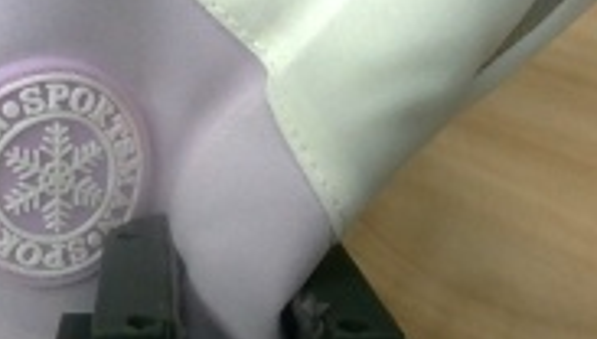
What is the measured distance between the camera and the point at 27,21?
0.08 meters

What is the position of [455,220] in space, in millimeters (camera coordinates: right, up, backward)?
(48, -17, -239)

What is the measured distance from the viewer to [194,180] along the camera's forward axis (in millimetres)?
92

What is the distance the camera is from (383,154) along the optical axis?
3.56 inches

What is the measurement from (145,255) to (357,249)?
15.3cm

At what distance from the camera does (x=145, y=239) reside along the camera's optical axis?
9.0cm

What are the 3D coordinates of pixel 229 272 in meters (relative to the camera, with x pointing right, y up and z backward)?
(-0.009, -0.013, -0.089)

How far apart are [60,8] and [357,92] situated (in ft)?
0.12

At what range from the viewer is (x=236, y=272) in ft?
0.29

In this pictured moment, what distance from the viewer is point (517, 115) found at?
0.26 m

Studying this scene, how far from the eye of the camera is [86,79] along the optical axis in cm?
8.6

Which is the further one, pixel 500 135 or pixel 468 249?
pixel 500 135

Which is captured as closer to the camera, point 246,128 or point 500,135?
point 246,128

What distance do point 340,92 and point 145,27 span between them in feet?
0.08

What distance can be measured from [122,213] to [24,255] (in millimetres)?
14

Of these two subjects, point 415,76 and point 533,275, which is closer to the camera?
point 415,76

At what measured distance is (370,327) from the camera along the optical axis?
0.267 ft

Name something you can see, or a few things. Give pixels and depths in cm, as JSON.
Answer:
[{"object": "round snowflake badge", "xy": [47, 174], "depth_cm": 8.7}]
